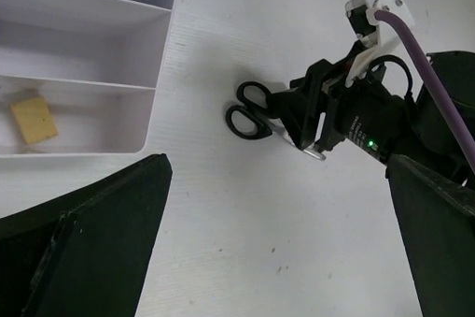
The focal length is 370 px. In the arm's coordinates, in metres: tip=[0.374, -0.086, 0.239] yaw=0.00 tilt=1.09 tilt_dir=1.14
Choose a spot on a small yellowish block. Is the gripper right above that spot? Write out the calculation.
Small yellowish block: pixel (34, 120)
Going straight down, the gripper lands at: (127, 151)
Offset right in the image: about -0.071 m
Offset up in the image: about 0.026 m
Image right, in the arm's axes = (cos(yaw), sin(yaw)) = (cos(0.00), sin(0.00)) = (1.000, 0.000)
Image up, in the arm's axes = (-sin(yaw), cos(yaw)) = (0.000, 1.000)
Move = offset right * image right + offset up * image up = -0.071 * (1.000, 0.000) + 0.026 * (0.000, 1.000) = (-0.071, 0.026) m
New position = tip + move = (0.374, -0.086) + (-0.071, 0.026) = (0.303, -0.060) m
Distance to move = sqrt((-0.071)^2 + 0.026^2) = 0.076 m
Lined up (within 0.02 m)? 0.076 >= 0.02, so no
